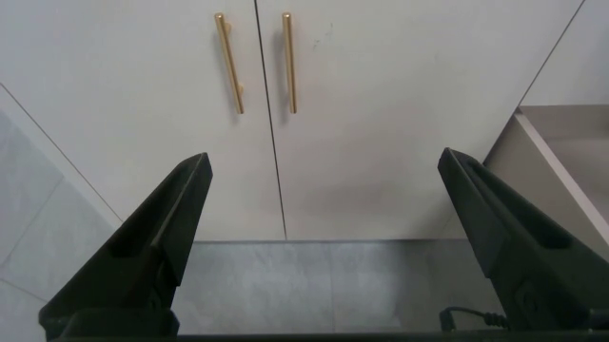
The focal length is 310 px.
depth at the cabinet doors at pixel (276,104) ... 48.1 centimetres
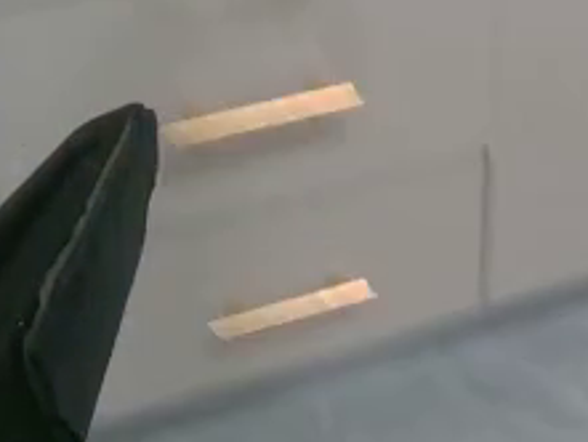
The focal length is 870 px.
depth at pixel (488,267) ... 86.0 centimetres
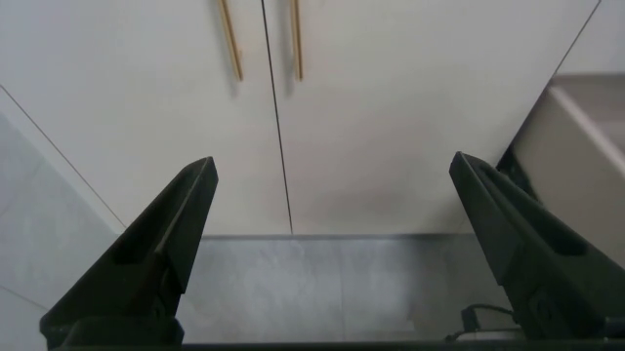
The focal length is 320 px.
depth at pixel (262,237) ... 86.0 centimetres
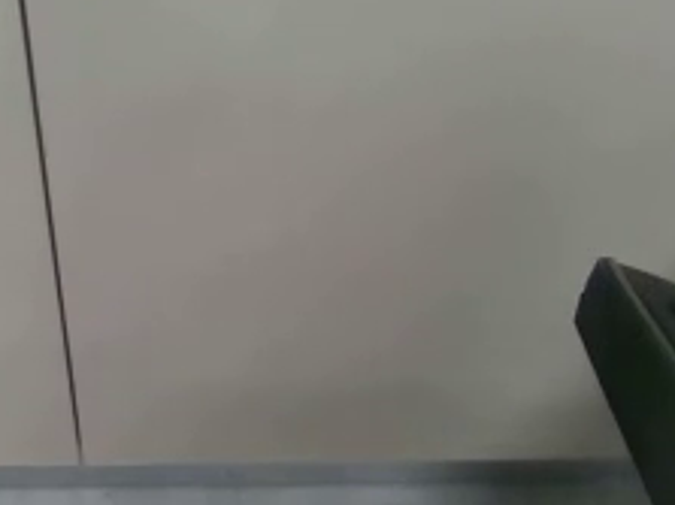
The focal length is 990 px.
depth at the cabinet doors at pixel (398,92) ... 49.8 centimetres
